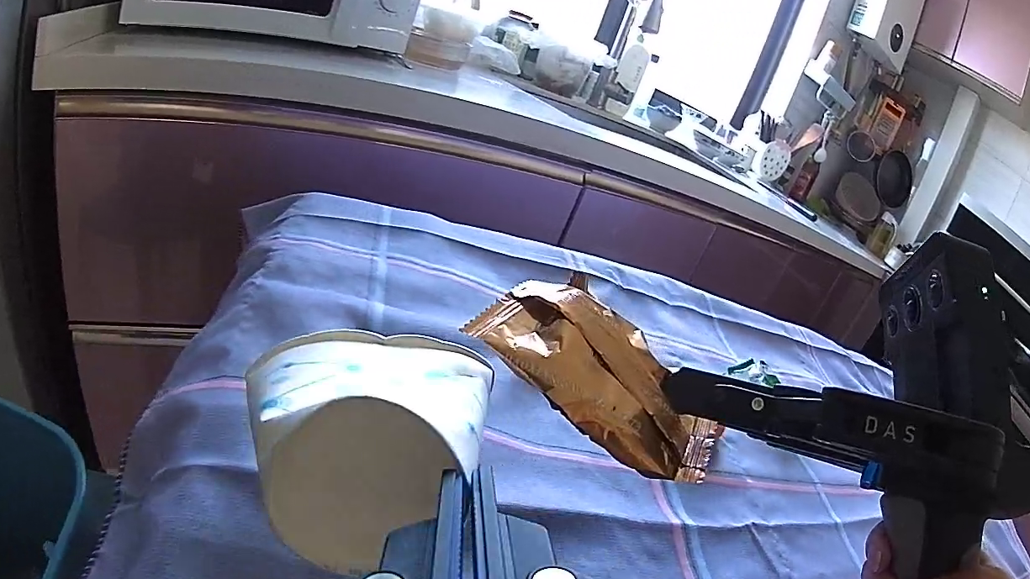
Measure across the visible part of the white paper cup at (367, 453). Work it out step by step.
True span ≈ 5.5 cm
Edge pixels: (254, 444), (478, 463)
Apparent span = √((478 − 254)² + (463 − 444)²) = 225 px
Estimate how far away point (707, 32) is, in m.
1.317
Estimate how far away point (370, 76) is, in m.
0.548
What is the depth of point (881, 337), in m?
1.298
